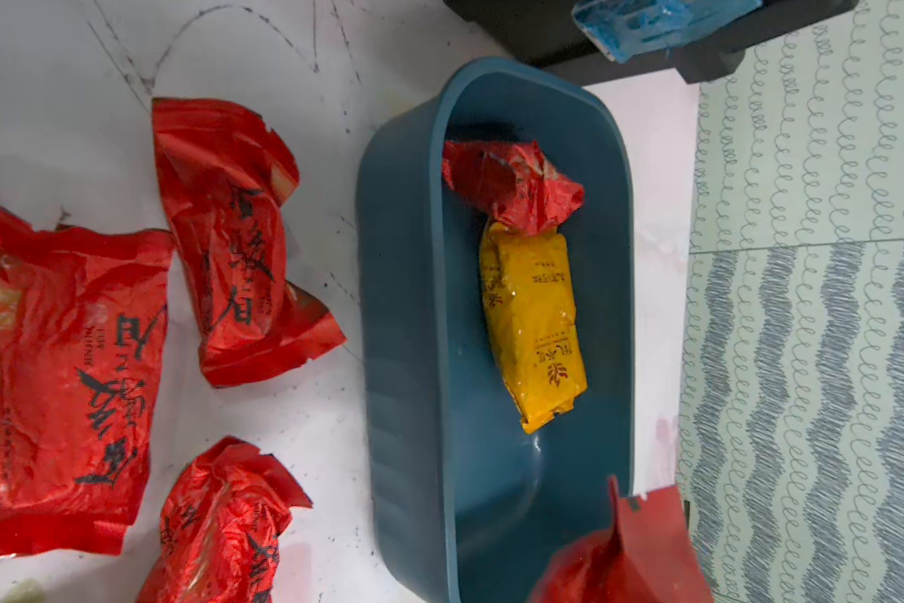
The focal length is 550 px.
From this photo, how wide is the red tea bag at pixel 502,178 (centimeters)?
Answer:
4.3
Okay, and how long is the red tea bag at pixel 502,178 (centimeters)?
Answer:
6.7
